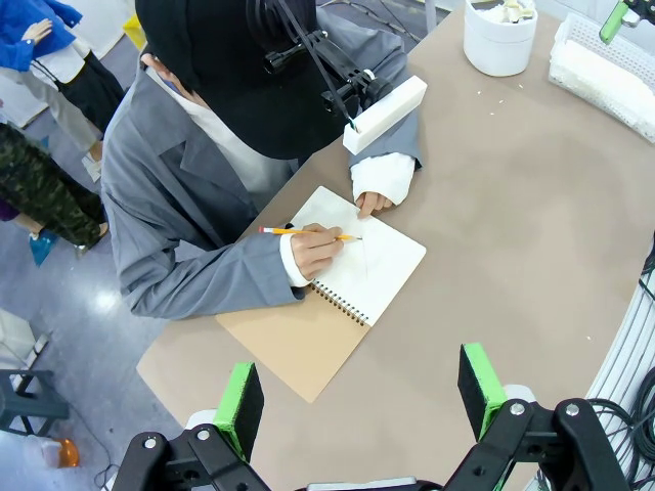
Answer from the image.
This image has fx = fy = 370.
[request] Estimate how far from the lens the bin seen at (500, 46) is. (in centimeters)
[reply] 55.6 cm
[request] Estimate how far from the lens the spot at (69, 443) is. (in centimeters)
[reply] 139.7 cm
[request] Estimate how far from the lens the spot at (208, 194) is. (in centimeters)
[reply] 58.8 cm
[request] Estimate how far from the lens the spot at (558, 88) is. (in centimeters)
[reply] 59.4 cm
